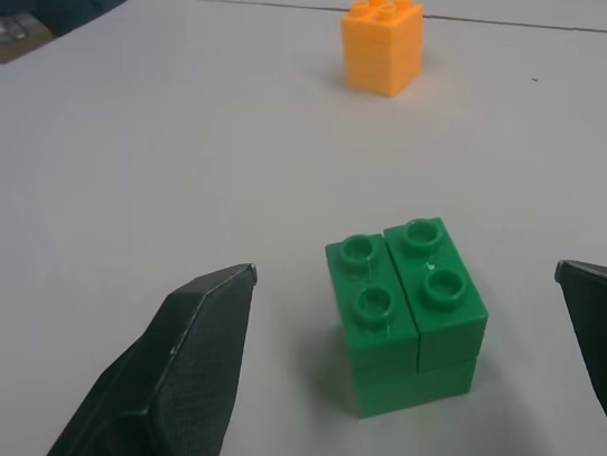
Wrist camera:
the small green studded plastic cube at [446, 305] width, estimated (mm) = 15
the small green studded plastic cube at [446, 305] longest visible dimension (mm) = 35
